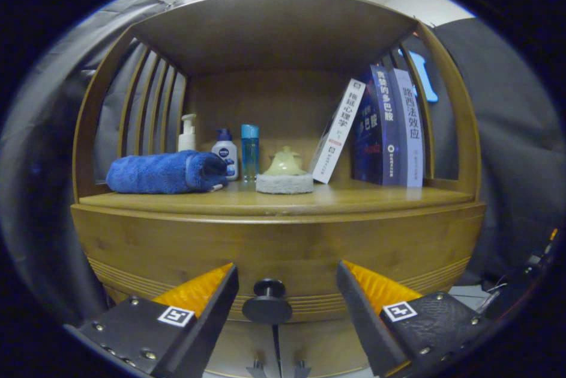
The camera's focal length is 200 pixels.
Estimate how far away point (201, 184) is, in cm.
24.1
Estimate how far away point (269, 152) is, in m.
0.506
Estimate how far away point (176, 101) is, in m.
0.442
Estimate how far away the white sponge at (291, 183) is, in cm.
24.9
